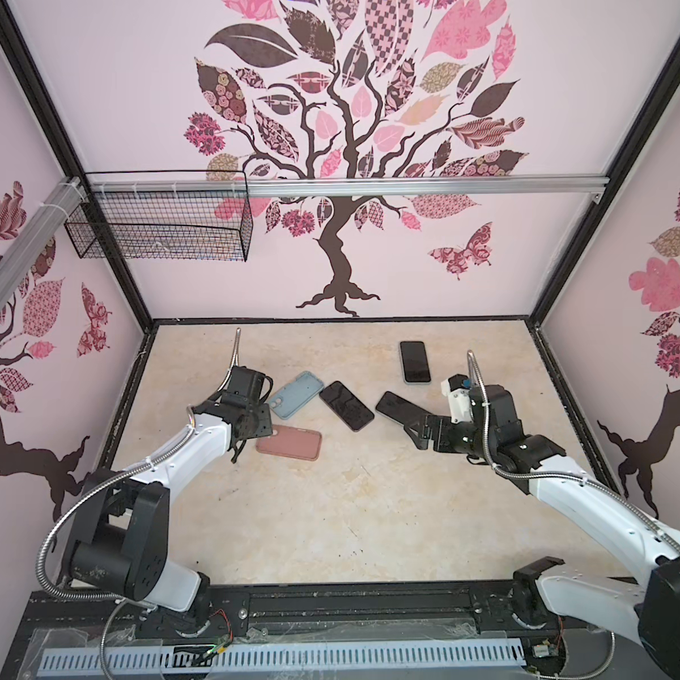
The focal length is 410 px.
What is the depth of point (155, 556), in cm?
47.0
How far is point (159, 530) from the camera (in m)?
0.466
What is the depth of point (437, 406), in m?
1.047
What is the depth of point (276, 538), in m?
0.843
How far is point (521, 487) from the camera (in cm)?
60.8
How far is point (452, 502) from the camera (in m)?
0.889
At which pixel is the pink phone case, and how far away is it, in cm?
(415, 367), 114.0 cm
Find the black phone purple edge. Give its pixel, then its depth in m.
(355, 419), 1.001 m
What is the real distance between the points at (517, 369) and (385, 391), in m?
0.381
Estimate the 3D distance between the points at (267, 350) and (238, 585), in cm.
59.3
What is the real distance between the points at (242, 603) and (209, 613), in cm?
6.0
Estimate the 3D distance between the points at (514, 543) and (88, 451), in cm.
96.6
